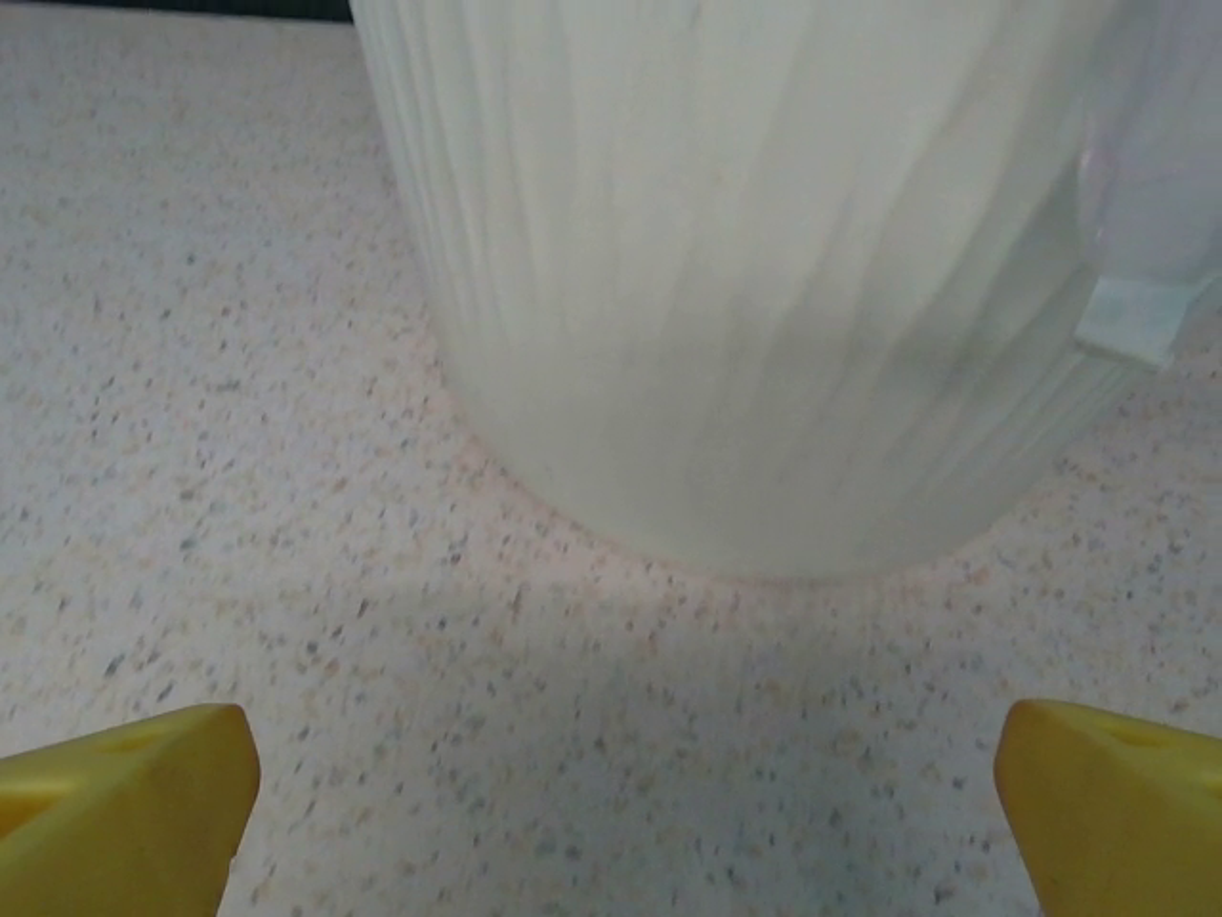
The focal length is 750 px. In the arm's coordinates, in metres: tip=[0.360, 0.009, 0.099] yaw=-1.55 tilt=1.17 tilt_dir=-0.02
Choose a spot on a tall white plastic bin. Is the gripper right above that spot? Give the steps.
Tall white plastic bin: at (764, 287)
Spot straight below the gripper: (595, 891)
Error right in the picture ≈ 0.022 m
Error up in the picture ≈ 0.071 m
Picture right, in the arm's axes = (cos(yaw), sin(yaw)) = (cos(-1.55), sin(-1.55)) = (0.021, -1.000)
Picture up, in the arm's axes = (-sin(yaw), cos(yaw)) = (1.000, 0.021)
Move = error right · picture right + error up · picture up = 0.022 · (0.021, -1.000) + 0.071 · (1.000, 0.021) = (0.071, -0.021) m
Goal = tip + move = (0.360, 0.009) + (0.071, -0.021) = (0.431, -0.012) m
Length of the move = √(0.071² + (-0.021)²) = 0.074 m
Lined up (within 0.02 m)? 0.074 ≥ 0.02, so no
